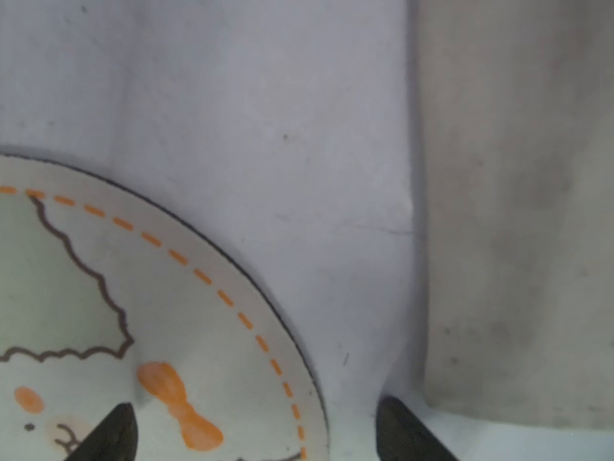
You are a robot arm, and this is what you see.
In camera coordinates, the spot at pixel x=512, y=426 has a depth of 10.2cm.
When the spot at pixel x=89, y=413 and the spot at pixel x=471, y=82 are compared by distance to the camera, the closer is the spot at pixel x=471, y=82.
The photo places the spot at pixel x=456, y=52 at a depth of 6.9cm.
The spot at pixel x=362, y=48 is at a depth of 7.1cm.
